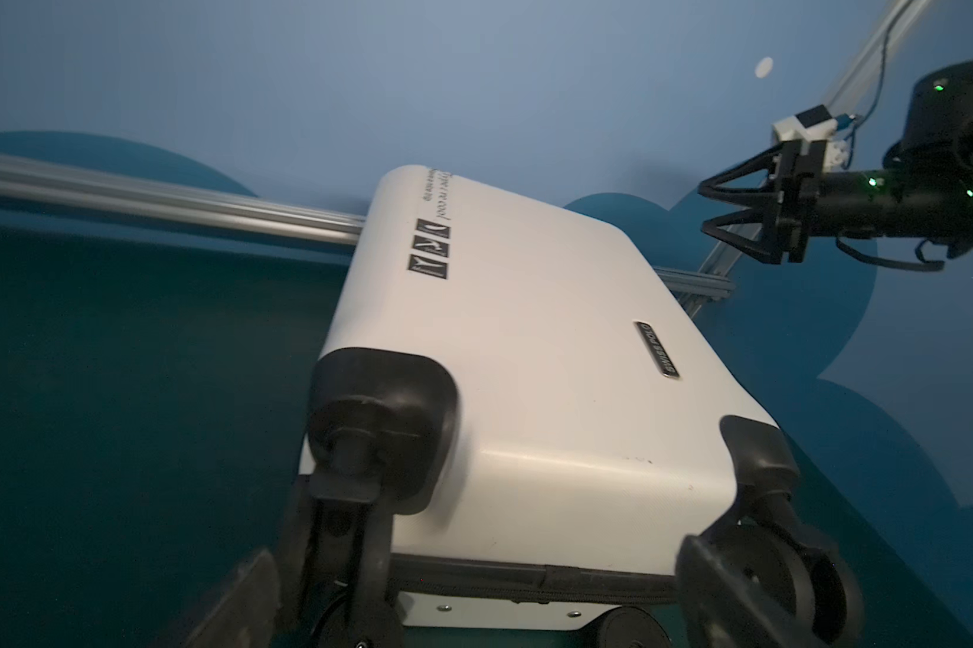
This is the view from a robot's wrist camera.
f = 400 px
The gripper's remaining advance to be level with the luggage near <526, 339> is 14.5 centimetres.
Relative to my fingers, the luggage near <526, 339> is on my right.
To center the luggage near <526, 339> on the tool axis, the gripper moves 3.4 centimetres to the right and 3.1 centimetres down.
